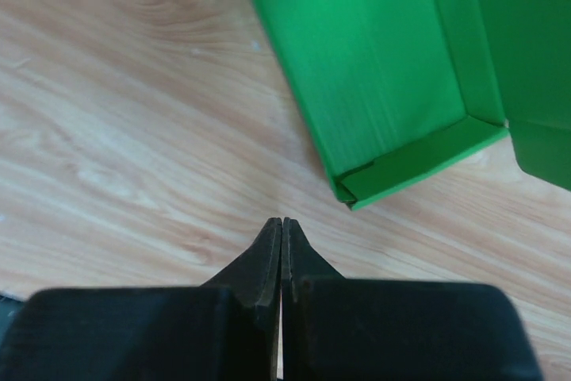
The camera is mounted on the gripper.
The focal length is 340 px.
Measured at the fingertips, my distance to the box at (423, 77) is 10.5 cm.
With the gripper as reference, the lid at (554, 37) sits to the right.
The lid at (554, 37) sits 11.2 cm from the camera.
